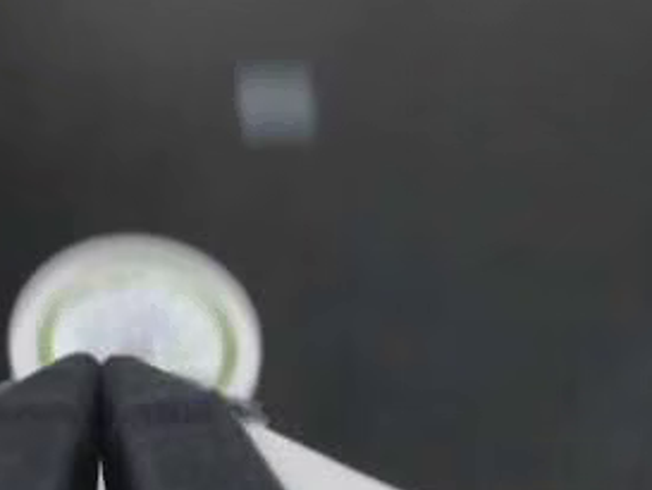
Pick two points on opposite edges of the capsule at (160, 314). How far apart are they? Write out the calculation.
Physical size ≈ 5.5 cm
Opposite edges: (18, 298), (258, 326)
Size in the image = √((258 - 18)² + (326 - 298)²) = 242 px
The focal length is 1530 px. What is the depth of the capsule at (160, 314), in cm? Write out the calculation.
Distance from the camera = focal length · physical size / size in the image = 1530 · 5.5 / 242 = 34.8 cm
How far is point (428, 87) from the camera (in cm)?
39.5
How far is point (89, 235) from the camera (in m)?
0.365
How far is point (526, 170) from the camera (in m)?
0.379
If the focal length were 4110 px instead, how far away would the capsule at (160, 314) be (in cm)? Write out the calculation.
Distance from the camera = focal length · physical size / size in the image = 4110 · 5.5 / 242 = 93.4 cm
